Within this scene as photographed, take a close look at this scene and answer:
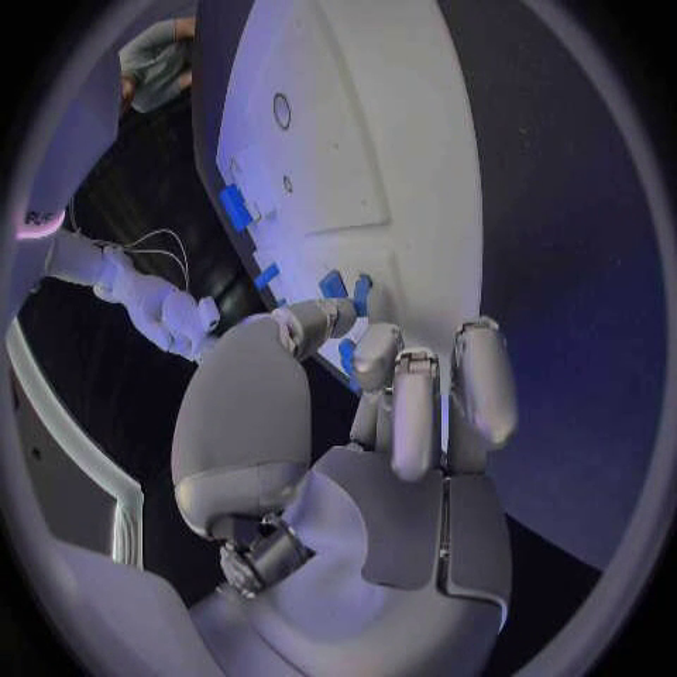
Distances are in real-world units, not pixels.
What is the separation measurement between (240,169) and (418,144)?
0.631ft

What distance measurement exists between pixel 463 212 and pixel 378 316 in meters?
0.09

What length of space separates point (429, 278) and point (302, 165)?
105 mm

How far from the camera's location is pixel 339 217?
12.1 centimetres

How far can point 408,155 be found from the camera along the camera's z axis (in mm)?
71

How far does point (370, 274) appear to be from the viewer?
0.13 m

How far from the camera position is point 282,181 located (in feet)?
0.46

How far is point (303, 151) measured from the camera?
0.10 metres

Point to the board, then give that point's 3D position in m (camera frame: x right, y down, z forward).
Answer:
(394, 169), at (0.027, -0.068, 0.081)

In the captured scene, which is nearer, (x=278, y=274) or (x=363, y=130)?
(x=363, y=130)

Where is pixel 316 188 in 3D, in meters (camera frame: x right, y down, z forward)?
(-0.017, -0.083, 0.118)

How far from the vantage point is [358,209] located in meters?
0.10

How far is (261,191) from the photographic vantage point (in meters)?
0.17

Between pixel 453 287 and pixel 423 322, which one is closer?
pixel 453 287

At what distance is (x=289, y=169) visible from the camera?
4.93 inches

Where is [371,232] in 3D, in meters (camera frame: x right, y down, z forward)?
(0.020, -0.055, 0.117)

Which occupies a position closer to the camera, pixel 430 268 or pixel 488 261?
pixel 488 261

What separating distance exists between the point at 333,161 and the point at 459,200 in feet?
0.23
